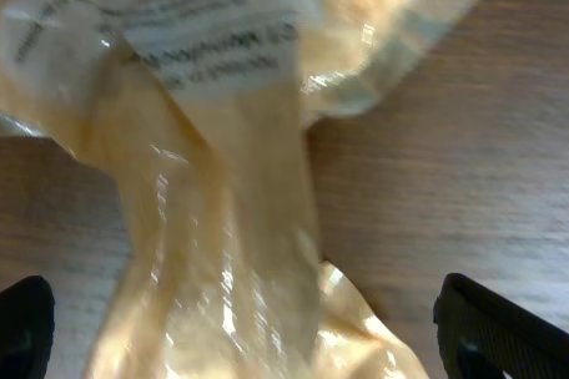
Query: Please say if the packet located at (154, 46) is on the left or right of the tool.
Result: Left.
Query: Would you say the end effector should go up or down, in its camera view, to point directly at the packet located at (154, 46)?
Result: Up.
